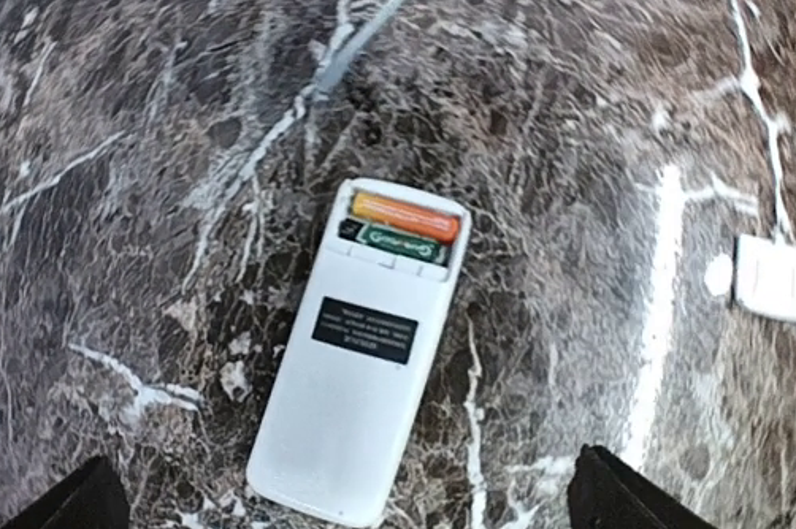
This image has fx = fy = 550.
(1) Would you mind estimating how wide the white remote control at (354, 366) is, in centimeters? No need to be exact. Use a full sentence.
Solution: To grasp the white remote control at (354, 366), the gripper must open about 5 centimeters.
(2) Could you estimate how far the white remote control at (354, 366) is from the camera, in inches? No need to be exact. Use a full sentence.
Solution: The white remote control at (354, 366) is at a depth of 8 inches.
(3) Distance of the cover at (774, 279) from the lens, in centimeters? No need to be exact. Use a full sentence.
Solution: From the viewpoint of this photo, the cover at (774, 279) is 19 centimeters away.
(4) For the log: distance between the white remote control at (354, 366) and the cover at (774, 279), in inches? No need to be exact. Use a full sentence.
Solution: The Euclidean distance from the white remote control at (354, 366) to the cover at (774, 279) measures 8 inches.
